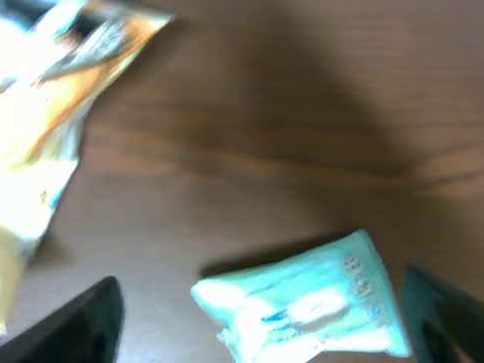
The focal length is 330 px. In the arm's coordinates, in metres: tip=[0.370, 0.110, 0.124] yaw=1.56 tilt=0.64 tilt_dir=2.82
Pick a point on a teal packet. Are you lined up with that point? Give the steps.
Teal packet: pixel (296, 308)
Spot straight below the gripper: (208, 264)
Offset right in the image ≈ 0.055 m
Offset up in the image ≈ -0.026 m
Image right, in the arm's axes = (cos(yaw), sin(yaw)) = (cos(1.56), sin(1.56)) = (0.011, 1.000)
Image up, in the arm's axes = (-sin(yaw), cos(yaw)) = (-1.000, 0.011)
Move = offset right · image right + offset up · image up = 0.055 · (0.011, 1.000) + (-0.026) · (-1.000, 0.011) = (0.027, 0.055) m
New position = tip + move = (0.370, 0.110) + (0.027, 0.055) = (0.397, 0.165) m
Distance to move = √(0.027² + 0.055²) = 0.061 m
Lined up (within 0.02 m)? 0.061 ≥ 0.02, so no
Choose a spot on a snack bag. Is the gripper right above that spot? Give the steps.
Snack bag: pixel (34, 54)
Spot straight below the gripper: (208, 264)
Offset right in the image ≈ -0.089 m
Offset up in the image ≈ 0.097 m
Image right, in the arm's axes = (cos(yaw), sin(yaw)) = (cos(1.56), sin(1.56)) = (0.011, 1.000)
Image up, in the arm's axes = (-sin(yaw), cos(yaw)) = (-1.000, 0.011)
Move = offset right · image right + offset up · image up = -0.089 · (0.011, 1.000) + 0.097 · (-1.000, 0.011) = (-0.098, -0.088) m
New position = tip + move = (0.370, 0.110) + (-0.098, -0.088) = (0.272, 0.022) m
Distance to move = √((-0.098)² + (-0.088)²) = 0.132 m
Lined up (within 0.02 m)? 0.132 ≥ 0.02, so no
